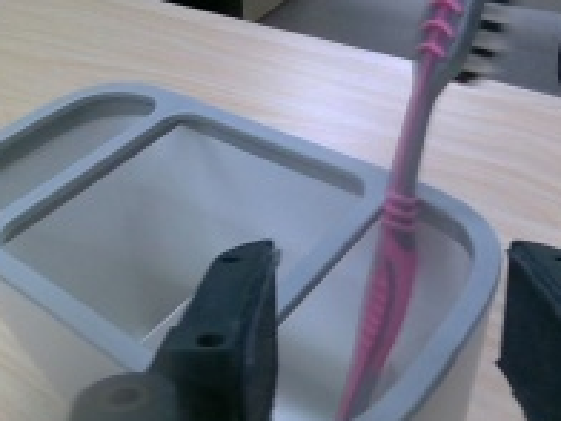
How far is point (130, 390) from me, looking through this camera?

6.9 centimeters.

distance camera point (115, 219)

20.5 centimeters.

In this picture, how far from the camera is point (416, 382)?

11.0 centimeters.

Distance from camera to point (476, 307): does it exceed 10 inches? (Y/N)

N.

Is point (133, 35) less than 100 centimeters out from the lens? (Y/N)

Y.

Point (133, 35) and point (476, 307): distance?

44.6 centimeters.

